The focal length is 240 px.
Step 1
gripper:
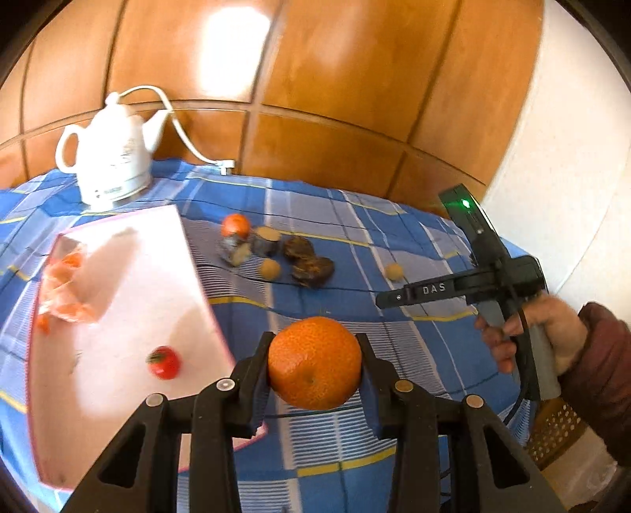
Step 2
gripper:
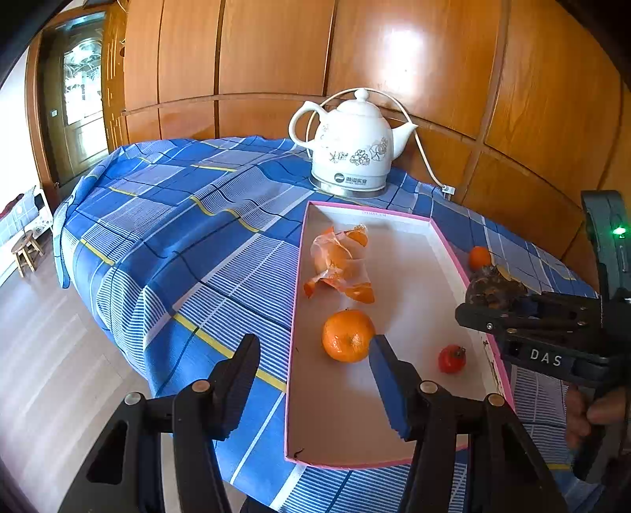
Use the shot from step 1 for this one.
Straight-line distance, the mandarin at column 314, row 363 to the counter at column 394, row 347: 18.4 centimetres.
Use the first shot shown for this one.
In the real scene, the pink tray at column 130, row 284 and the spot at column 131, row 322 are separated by 5.0 centimetres, point to point.
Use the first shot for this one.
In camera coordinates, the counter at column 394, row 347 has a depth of 24.5 centimetres.
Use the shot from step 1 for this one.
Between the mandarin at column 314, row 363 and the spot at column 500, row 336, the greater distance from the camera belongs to the spot at column 500, row 336.
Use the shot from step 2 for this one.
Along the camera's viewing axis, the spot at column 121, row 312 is 19.6 centimetres out.
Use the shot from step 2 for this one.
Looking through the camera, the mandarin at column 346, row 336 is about 17.0 centimetres away.
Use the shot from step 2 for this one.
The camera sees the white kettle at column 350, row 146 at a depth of 35.2 centimetres.
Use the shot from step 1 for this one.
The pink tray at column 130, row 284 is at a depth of 20.2 centimetres.
